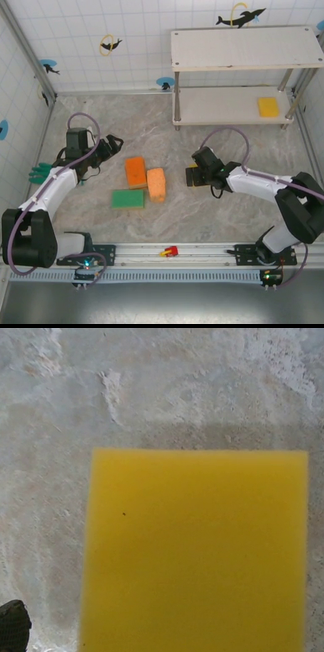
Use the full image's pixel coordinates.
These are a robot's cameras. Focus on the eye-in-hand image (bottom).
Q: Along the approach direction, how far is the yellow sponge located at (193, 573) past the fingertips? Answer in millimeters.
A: 9
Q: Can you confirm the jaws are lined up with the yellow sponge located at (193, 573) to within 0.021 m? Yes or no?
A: Yes.
